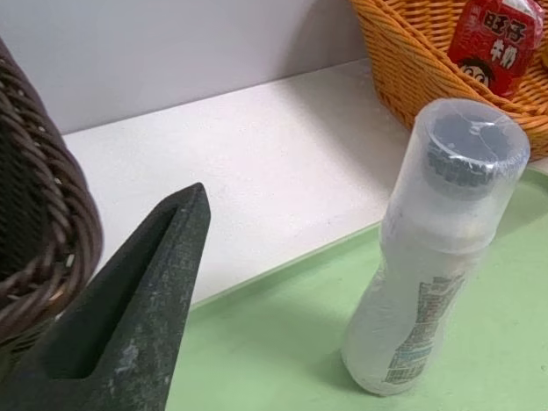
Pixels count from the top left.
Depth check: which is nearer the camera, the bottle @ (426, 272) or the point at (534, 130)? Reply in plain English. In this photo, of the bottle @ (426, 272) and the point at (534, 130), the one closer to the camera is the bottle @ (426, 272).
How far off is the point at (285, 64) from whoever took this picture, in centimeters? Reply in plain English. The point at (285, 64) sits 44.3 centimeters from the camera.
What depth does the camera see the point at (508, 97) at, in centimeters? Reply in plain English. Relative to the camera, the point at (508, 97) sits at a depth of 37.6 centimeters.
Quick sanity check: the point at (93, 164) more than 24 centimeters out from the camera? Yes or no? Yes
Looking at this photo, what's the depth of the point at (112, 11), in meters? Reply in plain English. From the viewpoint of this photo, the point at (112, 11) is 0.348 meters away.
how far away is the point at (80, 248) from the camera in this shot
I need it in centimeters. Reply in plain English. The distance between the lens and the point at (80, 248) is 20.2 centimeters.
